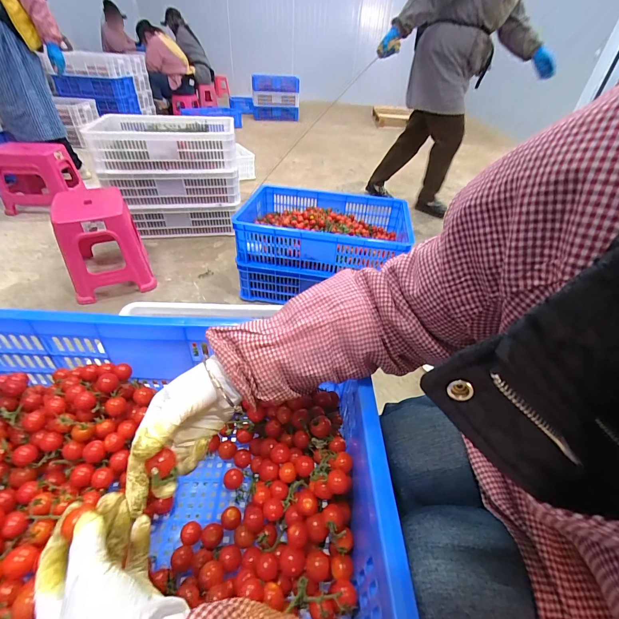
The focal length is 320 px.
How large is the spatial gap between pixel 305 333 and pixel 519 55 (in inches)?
89.65

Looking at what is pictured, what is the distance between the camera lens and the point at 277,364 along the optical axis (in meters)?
0.330

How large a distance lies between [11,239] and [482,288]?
6.897ft

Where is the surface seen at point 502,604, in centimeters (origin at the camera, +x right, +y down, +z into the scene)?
(15.9, 24.2, 26.2)

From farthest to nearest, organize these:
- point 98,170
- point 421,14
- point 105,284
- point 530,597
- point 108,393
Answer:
point 421,14 > point 98,170 > point 105,284 > point 108,393 > point 530,597

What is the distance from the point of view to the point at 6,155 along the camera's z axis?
159.7 centimetres

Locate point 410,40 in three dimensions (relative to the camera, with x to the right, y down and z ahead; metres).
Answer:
(0.523, -1.396, 1.653)

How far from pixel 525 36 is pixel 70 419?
97.77 inches

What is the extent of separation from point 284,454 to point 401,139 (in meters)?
2.242

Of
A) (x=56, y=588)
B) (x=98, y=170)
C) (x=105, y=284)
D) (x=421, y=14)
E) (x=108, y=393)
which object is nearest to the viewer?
(x=56, y=588)

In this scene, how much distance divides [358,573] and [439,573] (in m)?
0.086

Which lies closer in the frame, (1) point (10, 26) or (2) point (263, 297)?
(2) point (263, 297)

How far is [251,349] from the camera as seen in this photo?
0.331 metres

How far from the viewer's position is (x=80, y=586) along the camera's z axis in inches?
7.52

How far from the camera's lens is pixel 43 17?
5.406ft

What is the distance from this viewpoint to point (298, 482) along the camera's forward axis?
0.405m

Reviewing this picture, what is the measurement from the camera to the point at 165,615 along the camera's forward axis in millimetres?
200

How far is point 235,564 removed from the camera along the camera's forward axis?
0.350 m

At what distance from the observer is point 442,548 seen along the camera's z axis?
29.4 cm

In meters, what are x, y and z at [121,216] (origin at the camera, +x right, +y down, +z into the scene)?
(-0.675, -0.335, 1.146)

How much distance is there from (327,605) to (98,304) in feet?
4.193

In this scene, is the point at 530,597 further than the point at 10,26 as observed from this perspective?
No

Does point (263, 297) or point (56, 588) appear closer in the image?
point (56, 588)
